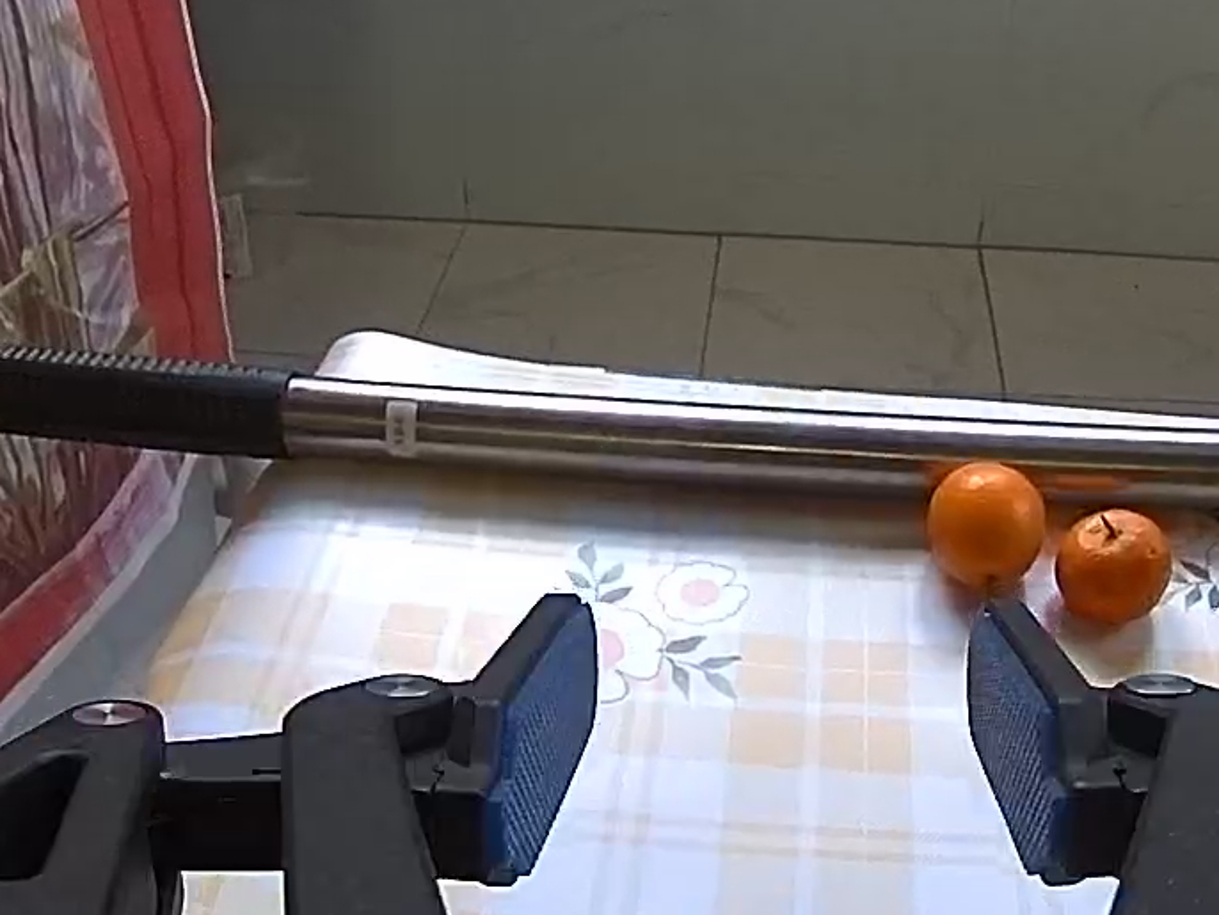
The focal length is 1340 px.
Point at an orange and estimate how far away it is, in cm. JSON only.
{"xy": [1111, 558], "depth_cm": 38.0}
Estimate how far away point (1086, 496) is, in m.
0.426
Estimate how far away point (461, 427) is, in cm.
42.7
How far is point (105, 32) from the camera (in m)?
0.712
